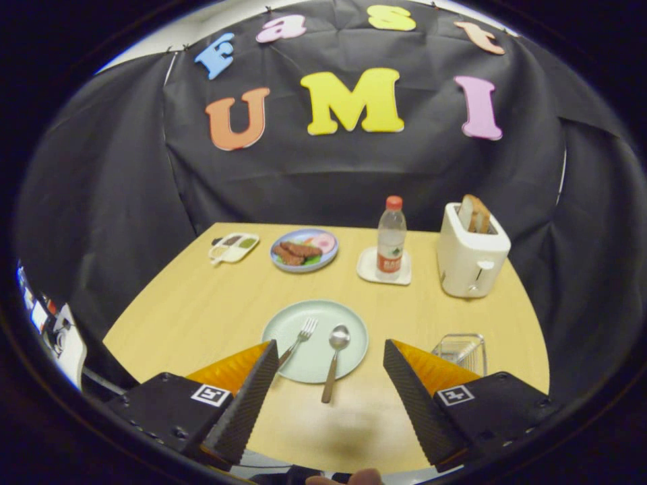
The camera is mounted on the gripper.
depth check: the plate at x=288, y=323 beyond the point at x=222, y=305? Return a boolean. False
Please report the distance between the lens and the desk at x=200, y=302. 48.8cm.
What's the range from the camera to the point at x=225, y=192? 89.5cm.
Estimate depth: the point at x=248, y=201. 89.9cm.
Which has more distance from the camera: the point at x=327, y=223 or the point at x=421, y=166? The point at x=327, y=223.
